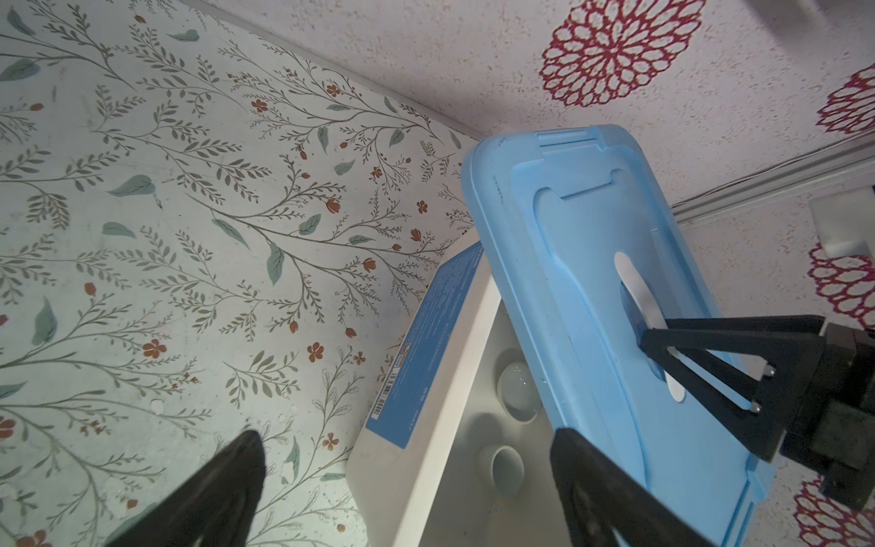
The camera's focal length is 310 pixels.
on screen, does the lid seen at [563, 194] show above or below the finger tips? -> Above.
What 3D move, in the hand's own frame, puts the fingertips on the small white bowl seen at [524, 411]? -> Right 14.7cm, down 23.6cm, forward 21.0cm.
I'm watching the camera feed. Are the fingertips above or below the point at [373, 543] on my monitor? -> Above.
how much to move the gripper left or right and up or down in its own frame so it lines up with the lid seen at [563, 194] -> Right 11.6cm, up 3.3cm.
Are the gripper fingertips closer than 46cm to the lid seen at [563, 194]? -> Yep.
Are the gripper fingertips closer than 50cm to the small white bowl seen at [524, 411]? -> Yep.
